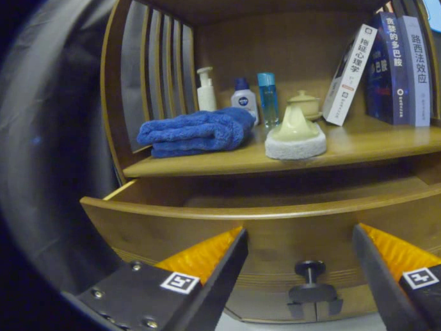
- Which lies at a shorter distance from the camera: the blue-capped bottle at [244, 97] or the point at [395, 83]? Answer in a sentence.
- Between the blue-capped bottle at [244, 97] and the point at [395, 83], the lens is nearest to the point at [395, 83].
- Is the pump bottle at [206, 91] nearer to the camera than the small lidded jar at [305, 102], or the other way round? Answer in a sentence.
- Comparing the small lidded jar at [305, 102] and the pump bottle at [206, 91], the smaller distance from the camera belongs to the small lidded jar.
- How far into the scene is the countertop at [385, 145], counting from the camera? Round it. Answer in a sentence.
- The z-distance from the camera to the countertop at [385, 145] is 19 cm.
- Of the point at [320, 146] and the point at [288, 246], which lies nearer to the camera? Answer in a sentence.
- In the depth comparison of the point at [320, 146] and the point at [288, 246], the closer one is the point at [288, 246].
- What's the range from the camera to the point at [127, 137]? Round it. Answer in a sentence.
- From the viewpoint of this photo, the point at [127, 137] is 32 cm away.
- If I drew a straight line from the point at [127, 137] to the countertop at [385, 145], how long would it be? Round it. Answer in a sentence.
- From the point at [127, 137] to the countertop at [385, 145] it is 37 cm.
